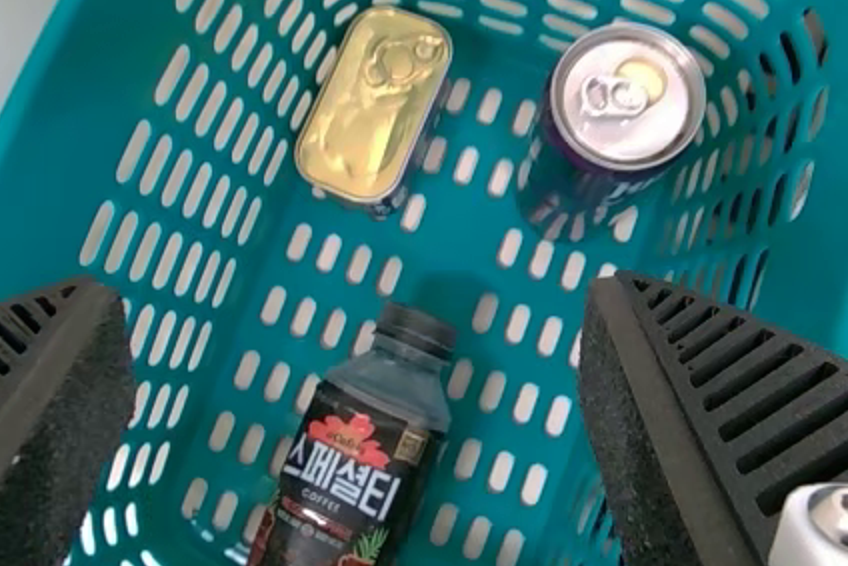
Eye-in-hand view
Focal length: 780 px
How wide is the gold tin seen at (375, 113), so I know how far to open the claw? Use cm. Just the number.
5.8
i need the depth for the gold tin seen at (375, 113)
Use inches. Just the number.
15.5
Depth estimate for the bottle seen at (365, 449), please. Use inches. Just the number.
13.6
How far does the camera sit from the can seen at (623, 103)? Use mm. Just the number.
281
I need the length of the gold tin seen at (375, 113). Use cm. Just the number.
10.3
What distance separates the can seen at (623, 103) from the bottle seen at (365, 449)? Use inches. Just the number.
7.2
